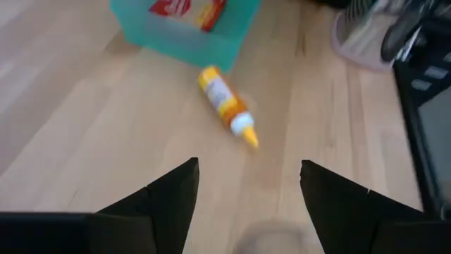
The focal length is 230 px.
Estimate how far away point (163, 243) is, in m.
0.07
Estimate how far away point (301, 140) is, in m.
0.32
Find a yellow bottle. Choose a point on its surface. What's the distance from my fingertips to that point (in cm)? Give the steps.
Where the fingertips would meet: pixel (248, 169), depth ≈ 11.0 cm
Yellow bottle: pixel (230, 108), depth ≈ 28.2 cm
Forward = object depth − fingertip depth = 28.2 − 11.0 = 17.2 cm
Right of the fingertips ≈ -0.6 cm
Down from the fingertips ≈ -4.5 cm
Straight-line distance = √(forward² + right² + down²) = √(17.2² + (-0.6)² + (-4.5)²) = 17.8 cm
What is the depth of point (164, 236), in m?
0.07
